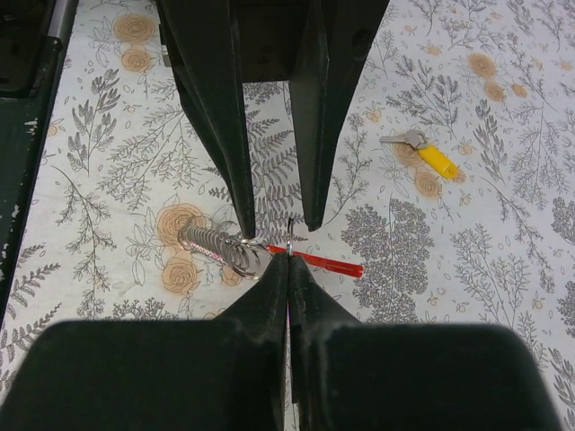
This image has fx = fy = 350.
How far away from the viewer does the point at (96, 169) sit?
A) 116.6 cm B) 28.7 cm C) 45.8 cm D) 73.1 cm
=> B) 28.7 cm
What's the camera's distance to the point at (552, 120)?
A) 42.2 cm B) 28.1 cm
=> A) 42.2 cm
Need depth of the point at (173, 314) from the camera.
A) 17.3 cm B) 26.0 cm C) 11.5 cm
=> B) 26.0 cm
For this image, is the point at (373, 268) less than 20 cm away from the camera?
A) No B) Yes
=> A) No
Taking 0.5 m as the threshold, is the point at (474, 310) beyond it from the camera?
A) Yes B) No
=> B) No
